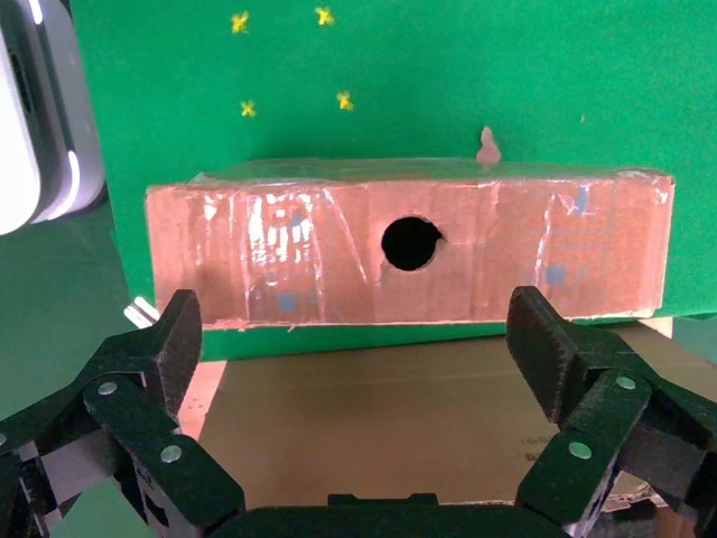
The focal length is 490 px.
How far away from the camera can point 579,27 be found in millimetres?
352

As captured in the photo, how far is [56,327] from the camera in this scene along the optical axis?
410mm

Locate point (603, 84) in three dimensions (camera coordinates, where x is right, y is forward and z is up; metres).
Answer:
(0.174, 0.362, 0.132)

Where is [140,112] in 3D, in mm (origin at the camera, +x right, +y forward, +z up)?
(-164, 355, 117)

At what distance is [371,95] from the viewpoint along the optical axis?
14.29 inches

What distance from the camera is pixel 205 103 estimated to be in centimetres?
35.6

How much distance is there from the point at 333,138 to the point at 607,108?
20.0cm

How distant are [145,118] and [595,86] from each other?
0.330 m

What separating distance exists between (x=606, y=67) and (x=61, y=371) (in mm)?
505

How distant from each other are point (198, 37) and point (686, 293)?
1.388ft

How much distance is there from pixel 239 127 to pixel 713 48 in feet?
1.116

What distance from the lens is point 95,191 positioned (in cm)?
37.9

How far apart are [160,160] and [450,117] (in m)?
0.220

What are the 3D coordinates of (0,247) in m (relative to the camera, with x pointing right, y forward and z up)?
(-0.304, 0.392, 0.019)

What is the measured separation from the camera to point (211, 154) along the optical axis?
363 mm

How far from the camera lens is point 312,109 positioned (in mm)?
362

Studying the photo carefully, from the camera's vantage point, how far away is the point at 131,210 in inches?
14.45

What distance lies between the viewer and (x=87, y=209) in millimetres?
387
